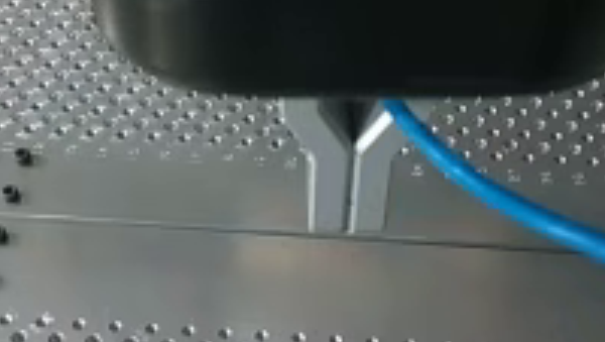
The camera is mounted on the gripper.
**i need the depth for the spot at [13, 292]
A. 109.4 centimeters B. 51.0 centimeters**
B

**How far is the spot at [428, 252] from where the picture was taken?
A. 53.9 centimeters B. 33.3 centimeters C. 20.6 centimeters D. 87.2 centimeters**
A

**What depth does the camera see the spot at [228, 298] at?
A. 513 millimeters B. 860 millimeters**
A

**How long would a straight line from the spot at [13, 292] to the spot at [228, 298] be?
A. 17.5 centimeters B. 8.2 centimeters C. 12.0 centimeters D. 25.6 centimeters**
C

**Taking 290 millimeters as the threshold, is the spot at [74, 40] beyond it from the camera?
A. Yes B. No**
A

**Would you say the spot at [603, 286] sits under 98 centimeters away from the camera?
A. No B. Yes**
B

